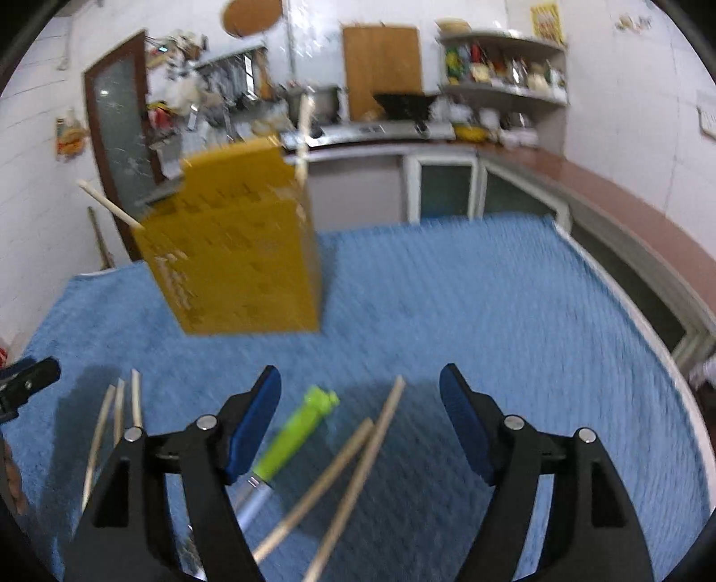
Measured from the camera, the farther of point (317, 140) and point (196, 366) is point (317, 140).
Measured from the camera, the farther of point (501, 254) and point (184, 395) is point (501, 254).
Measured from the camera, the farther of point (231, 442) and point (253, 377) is point (253, 377).
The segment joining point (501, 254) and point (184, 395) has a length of 15.6 inches.
